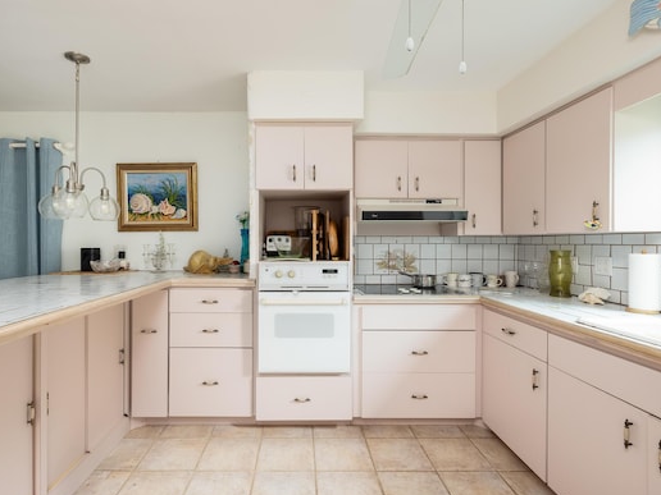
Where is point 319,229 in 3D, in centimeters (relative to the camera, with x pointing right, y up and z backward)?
(-8, 12, -260)

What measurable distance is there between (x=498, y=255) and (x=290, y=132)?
6.43 feet

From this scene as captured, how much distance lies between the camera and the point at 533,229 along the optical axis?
2534 millimetres

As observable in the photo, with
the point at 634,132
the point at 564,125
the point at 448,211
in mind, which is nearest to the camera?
the point at 634,132

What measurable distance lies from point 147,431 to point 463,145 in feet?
9.73

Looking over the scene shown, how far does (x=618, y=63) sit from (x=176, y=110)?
114 inches

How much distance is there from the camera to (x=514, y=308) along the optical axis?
2102 mm

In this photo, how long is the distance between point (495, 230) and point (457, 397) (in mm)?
1231

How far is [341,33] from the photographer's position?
2.02m

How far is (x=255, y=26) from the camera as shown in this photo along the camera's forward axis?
1939 millimetres

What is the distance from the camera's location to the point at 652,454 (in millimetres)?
1275

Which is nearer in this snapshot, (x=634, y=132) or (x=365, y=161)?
(x=634, y=132)

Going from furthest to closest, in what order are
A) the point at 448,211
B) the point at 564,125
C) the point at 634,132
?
the point at 448,211
the point at 564,125
the point at 634,132

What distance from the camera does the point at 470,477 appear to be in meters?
2.01

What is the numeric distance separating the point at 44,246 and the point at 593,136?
3803mm

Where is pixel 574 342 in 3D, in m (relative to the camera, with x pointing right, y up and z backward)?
(1.03, -0.40, -1.66)

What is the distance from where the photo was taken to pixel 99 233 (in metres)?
3.13

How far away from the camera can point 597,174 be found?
199cm

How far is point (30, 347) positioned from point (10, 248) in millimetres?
1989

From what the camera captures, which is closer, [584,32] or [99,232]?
[584,32]

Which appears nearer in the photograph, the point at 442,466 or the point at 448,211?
the point at 442,466

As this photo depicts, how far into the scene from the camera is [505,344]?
2241 mm

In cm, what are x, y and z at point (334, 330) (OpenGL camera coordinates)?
(3, -54, -246)
